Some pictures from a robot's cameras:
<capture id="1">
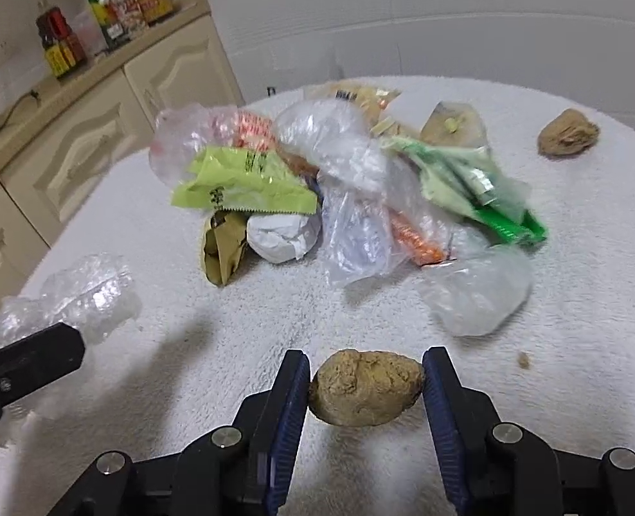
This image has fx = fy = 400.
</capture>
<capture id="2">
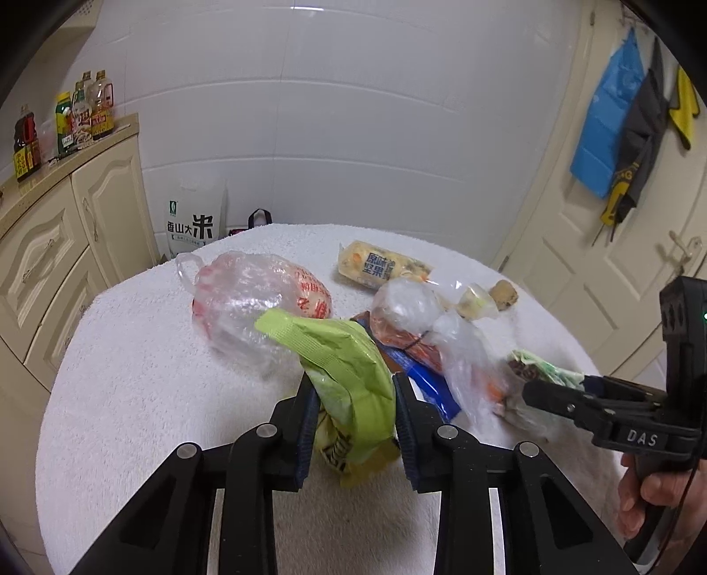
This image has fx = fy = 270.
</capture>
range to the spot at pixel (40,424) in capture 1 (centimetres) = 18.3
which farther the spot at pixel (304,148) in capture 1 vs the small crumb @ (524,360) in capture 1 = spot at pixel (304,148) in capture 1
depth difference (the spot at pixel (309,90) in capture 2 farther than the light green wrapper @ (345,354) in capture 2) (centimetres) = 57.8
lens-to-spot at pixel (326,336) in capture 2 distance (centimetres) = 9.7
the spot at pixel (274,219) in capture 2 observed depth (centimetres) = 96.1
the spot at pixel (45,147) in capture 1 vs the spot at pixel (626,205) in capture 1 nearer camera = spot at pixel (626,205) in capture 1
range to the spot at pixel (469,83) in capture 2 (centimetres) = 63.1
